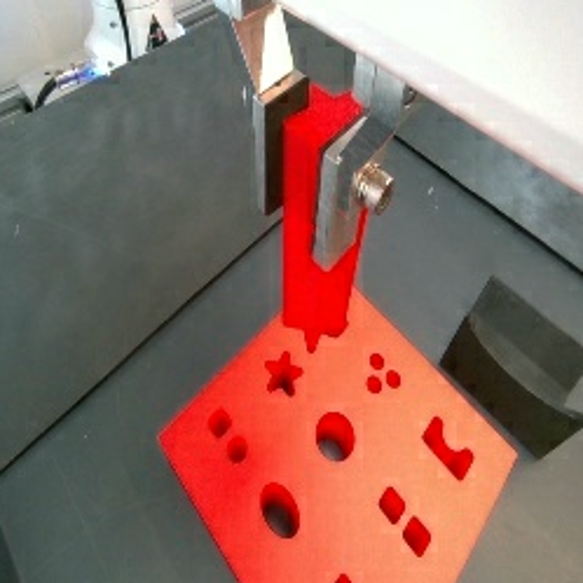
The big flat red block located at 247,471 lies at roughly 312 mm from the camera.
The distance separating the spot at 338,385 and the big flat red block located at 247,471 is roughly 105 mm.
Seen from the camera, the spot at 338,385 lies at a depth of 354 mm.
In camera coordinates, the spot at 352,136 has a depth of 124 mm.
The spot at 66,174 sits 348 mm from the camera.
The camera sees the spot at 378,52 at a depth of 78 mm.
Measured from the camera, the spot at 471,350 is 383 mm away.
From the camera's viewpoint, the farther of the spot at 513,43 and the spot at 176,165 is the spot at 176,165.
